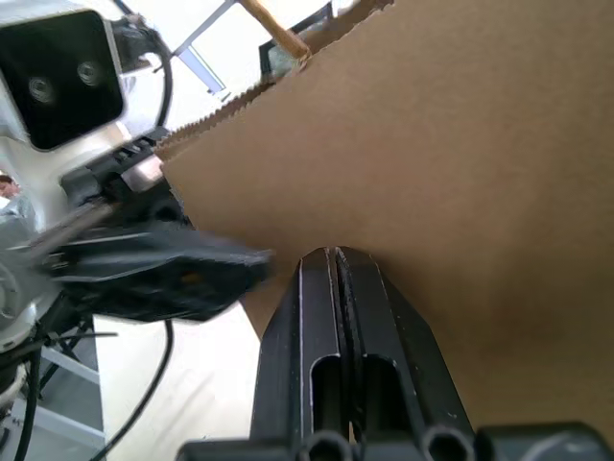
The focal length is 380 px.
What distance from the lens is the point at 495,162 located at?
8.1cm

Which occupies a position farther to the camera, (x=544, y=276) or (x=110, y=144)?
(x=110, y=144)

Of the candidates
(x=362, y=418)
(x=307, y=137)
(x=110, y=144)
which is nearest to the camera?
(x=362, y=418)

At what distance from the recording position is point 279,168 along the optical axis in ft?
0.31

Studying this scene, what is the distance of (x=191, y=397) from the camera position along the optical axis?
0.914 feet

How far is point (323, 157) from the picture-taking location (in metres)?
0.09

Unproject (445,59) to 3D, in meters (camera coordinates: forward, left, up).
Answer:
(0.077, -0.029, 0.035)

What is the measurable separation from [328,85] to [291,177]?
2.3cm

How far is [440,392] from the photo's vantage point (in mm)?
58

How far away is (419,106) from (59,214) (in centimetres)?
12.8

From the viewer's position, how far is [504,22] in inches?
2.76

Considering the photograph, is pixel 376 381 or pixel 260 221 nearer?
pixel 376 381

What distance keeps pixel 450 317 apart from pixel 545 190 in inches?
1.37

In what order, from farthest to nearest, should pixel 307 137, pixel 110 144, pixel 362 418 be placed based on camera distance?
pixel 110 144, pixel 307 137, pixel 362 418

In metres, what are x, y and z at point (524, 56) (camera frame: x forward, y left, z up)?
(0.070, -0.042, 0.033)

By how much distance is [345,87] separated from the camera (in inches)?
3.41

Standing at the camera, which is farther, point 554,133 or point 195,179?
point 195,179

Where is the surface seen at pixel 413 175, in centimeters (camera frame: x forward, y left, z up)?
(8.4, -2.5, 1.2)

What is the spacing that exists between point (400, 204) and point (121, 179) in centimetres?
9.9

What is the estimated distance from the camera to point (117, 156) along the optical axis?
0.454ft

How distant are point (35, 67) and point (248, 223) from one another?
8.3cm

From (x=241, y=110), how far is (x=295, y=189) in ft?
0.09

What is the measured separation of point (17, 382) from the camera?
24.6cm
